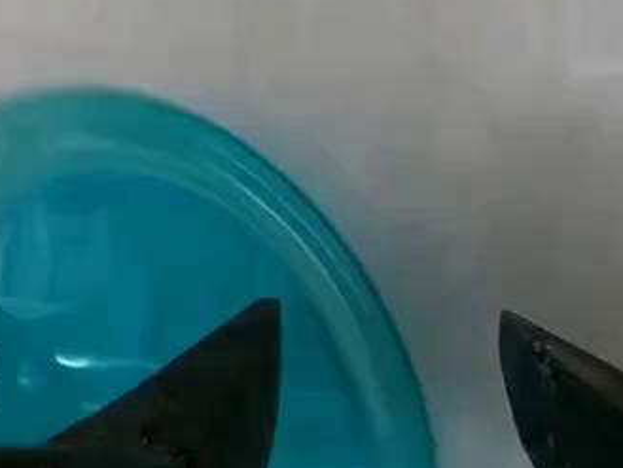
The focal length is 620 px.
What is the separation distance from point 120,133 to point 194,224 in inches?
1.25

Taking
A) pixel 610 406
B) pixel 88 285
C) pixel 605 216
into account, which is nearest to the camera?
pixel 610 406

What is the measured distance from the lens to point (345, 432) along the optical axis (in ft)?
0.46

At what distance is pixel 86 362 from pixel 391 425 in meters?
0.08

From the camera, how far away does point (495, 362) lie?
0.415 ft

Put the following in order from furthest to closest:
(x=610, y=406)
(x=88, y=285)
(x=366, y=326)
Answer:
(x=88, y=285)
(x=366, y=326)
(x=610, y=406)

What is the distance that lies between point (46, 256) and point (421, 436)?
4.27 inches

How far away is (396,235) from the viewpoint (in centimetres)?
13.2

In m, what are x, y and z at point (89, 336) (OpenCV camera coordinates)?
(-0.058, 0.027, 0.162)

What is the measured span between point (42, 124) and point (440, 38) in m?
0.11

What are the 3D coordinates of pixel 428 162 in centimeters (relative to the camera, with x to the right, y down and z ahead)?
(2.5, -1.5, 12.8)

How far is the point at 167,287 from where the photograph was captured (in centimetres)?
15.4

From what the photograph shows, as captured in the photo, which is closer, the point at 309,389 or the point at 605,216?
the point at 605,216

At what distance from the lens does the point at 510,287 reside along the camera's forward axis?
4.87 inches

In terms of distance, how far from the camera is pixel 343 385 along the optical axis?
0.14 metres

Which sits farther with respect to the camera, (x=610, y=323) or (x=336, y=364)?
(x=336, y=364)

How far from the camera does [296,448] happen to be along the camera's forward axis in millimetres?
145

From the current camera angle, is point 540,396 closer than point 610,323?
Yes

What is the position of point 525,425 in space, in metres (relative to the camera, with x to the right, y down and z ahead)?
(0.033, 0.029, 0.094)

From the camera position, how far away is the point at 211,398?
2.75 inches

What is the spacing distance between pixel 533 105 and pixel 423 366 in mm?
59

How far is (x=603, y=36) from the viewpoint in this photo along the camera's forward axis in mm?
113

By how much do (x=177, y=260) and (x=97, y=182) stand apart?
3.1 centimetres
